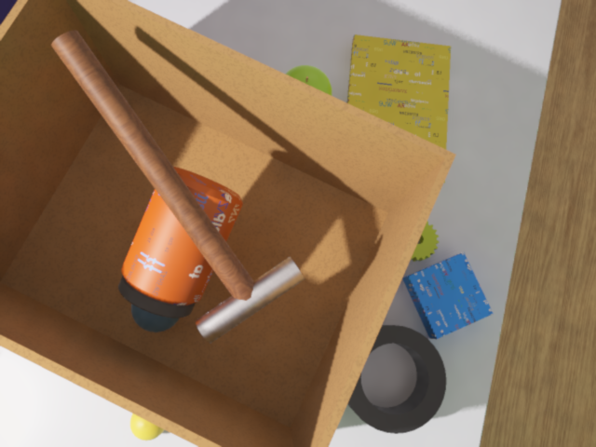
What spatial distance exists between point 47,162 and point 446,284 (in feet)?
1.601

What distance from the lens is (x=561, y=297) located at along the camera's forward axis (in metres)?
1.304

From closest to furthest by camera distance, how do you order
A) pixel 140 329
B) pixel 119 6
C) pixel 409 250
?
pixel 409 250
pixel 119 6
pixel 140 329

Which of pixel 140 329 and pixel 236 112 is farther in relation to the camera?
pixel 140 329

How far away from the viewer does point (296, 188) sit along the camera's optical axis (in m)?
0.644

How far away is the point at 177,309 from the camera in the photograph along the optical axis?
1.639ft

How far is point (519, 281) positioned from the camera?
1307mm

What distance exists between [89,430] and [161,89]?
405 mm

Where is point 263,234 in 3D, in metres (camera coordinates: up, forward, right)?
(-0.013, 0.630, -0.044)

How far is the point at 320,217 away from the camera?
63.8 cm

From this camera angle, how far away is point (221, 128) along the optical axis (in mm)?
637

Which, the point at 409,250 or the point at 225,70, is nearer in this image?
the point at 409,250

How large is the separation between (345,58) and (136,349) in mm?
460

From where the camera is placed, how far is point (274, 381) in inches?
23.48

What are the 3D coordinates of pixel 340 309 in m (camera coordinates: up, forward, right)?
(-0.105, 0.617, 0.052)

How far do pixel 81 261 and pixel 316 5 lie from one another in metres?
0.460

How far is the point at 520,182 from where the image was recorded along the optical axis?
66.3cm
